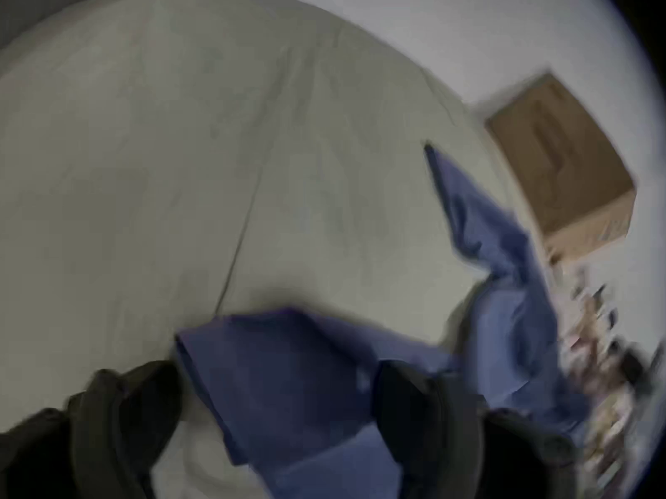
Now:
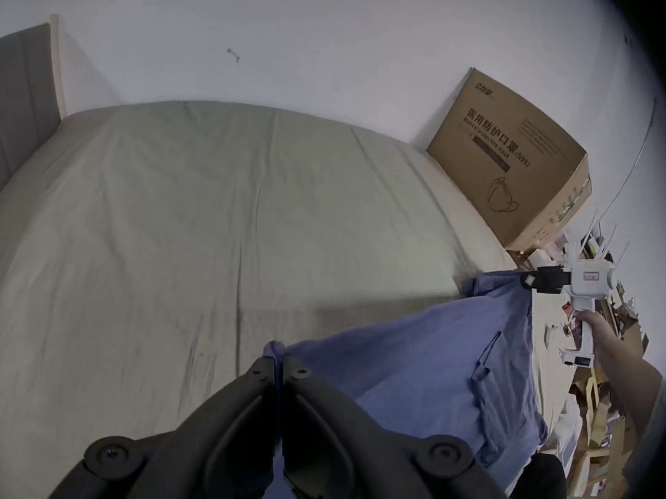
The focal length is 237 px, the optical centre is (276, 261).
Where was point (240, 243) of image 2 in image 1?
[298, 64]
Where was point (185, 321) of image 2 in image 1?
[201, 94]
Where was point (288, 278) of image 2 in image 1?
[355, 111]
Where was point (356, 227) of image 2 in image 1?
[427, 120]
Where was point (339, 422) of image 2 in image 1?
on the gripper
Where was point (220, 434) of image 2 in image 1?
on the gripper
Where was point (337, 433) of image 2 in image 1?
on the gripper
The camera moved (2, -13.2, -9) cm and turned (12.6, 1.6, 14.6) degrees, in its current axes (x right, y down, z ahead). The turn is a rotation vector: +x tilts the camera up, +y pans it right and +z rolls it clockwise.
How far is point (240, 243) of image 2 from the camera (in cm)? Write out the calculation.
Match in image 1: (298, 64)
Lens distortion: too large to triangulate
Depth ≈ 31.9 cm
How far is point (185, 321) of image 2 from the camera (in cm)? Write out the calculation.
Match in image 1: (201, 94)
Lens distortion: too large to triangulate
Depth ≈ 24.1 cm
